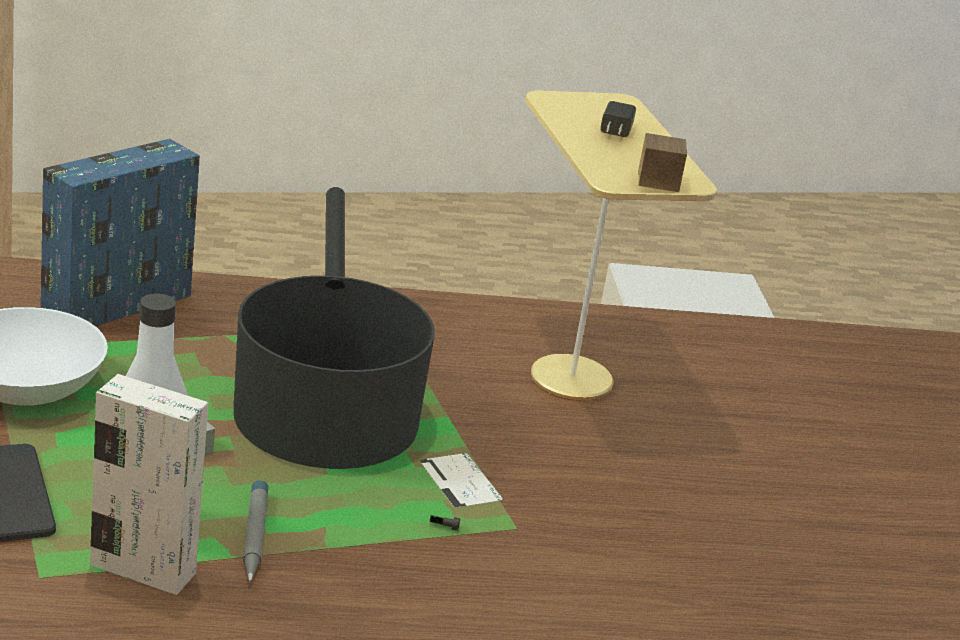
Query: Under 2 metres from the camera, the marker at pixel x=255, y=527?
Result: Yes
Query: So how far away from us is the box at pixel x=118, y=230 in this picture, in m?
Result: Approximately 1.83 metres
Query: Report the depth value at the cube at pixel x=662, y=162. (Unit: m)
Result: Approximately 1.65 metres
